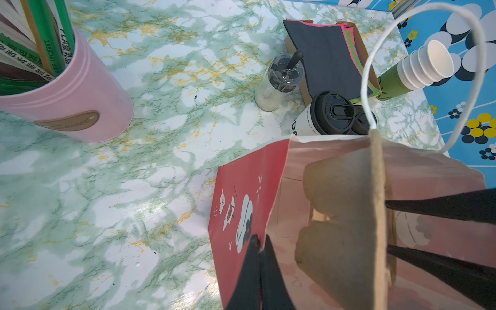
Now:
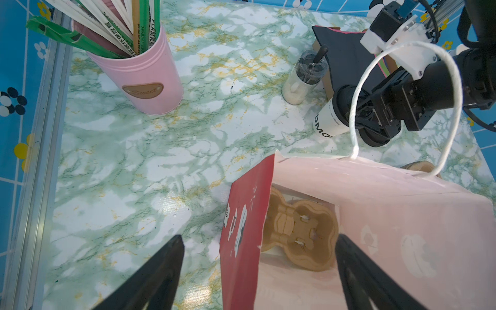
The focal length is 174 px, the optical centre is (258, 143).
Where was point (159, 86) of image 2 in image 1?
[92, 115]
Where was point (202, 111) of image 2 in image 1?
[160, 130]
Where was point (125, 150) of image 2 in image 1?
[61, 194]
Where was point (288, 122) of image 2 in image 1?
[264, 132]
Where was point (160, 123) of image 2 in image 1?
[106, 153]
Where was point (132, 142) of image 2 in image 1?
[69, 183]
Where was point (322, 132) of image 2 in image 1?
hidden
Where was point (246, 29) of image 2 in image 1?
[207, 24]
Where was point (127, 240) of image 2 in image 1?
[76, 308]
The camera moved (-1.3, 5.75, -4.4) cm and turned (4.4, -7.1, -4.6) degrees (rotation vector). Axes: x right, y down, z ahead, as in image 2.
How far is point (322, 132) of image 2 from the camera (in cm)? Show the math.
Same point in image 1: hidden, so can't triangulate
Estimated depth: about 41.5 cm
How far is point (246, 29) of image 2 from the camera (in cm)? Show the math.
Same point in image 1: (207, 24)
Lens distortion: small, but non-square pixels can throw off triangulation
Estimated depth: about 47.4 cm
